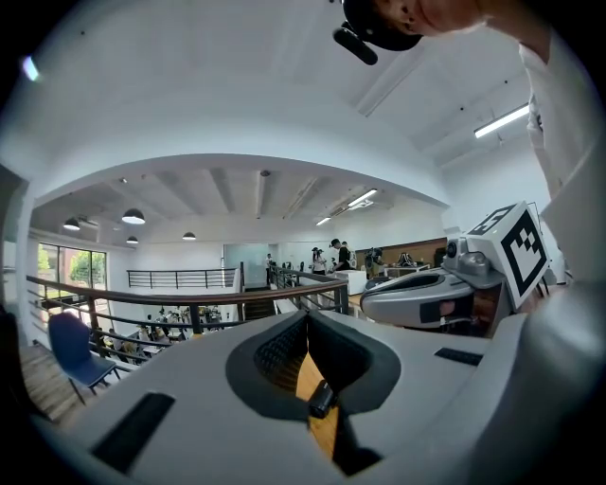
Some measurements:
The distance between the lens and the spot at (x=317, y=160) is 1.312 meters.
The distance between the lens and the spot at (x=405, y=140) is 2.122 meters.
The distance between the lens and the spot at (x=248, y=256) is 6.217 meters.
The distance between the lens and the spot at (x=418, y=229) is 3.553 meters.
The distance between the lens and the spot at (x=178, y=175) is 2.887 meters.
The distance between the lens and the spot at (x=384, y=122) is 1.956 meters.
